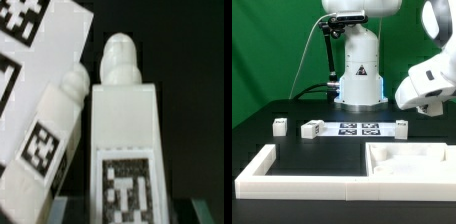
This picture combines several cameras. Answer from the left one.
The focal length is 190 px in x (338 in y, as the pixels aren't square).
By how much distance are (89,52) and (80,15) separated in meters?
0.032

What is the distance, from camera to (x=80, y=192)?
0.169 metres

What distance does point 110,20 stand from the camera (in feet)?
0.767

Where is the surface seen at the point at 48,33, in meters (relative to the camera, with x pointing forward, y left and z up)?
(0.213, 0.069, 0.048)

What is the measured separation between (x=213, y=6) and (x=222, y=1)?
0.73 inches

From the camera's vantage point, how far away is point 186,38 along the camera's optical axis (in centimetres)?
24.3

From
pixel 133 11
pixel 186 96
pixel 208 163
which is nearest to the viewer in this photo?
pixel 208 163

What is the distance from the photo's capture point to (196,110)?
212 millimetres

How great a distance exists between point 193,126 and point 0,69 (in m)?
0.198

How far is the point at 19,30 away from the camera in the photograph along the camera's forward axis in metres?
0.208

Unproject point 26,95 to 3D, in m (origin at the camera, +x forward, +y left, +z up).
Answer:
(0.187, 0.081, 0.009)

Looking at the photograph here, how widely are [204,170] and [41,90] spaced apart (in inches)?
6.57

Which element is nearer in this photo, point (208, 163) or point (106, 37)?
point (208, 163)

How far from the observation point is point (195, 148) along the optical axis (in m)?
0.198

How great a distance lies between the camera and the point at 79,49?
0.699 feet

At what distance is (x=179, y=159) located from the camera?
0.191 metres

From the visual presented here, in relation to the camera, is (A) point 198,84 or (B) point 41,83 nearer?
(B) point 41,83

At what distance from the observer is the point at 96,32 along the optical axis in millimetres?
225

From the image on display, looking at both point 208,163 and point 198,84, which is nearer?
point 208,163

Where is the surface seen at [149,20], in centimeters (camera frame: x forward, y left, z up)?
(24.3, -4.7, 6.5)

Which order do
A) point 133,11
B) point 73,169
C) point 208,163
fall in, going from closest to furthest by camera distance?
point 73,169 < point 208,163 < point 133,11

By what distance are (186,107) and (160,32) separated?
0.209 ft

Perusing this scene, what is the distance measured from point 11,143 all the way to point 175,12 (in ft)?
0.688
